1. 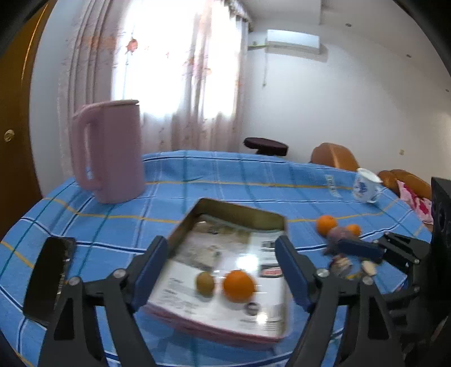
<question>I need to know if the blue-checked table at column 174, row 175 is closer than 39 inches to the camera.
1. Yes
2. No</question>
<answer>1.</answer>
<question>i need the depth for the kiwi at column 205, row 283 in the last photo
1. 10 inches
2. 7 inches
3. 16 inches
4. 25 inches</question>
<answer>2.</answer>
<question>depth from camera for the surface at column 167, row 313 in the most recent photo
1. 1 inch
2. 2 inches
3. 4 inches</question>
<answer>3.</answer>
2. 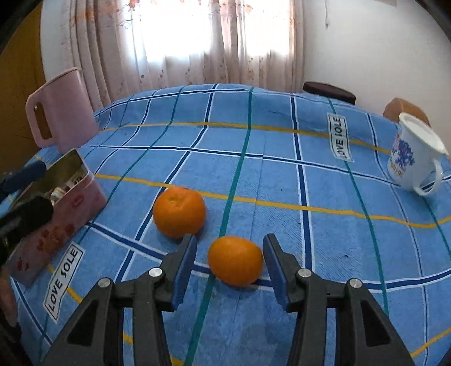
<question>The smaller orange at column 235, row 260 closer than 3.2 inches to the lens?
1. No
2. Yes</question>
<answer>1.</answer>
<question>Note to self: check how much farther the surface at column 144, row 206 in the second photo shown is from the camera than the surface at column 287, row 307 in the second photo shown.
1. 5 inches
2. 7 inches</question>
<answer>1.</answer>
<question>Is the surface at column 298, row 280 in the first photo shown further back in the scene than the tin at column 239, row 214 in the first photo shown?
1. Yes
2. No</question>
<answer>2.</answer>
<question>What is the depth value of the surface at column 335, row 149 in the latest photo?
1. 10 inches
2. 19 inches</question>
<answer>1.</answer>
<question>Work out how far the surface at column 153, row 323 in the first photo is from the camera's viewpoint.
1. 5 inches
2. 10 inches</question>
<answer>1.</answer>
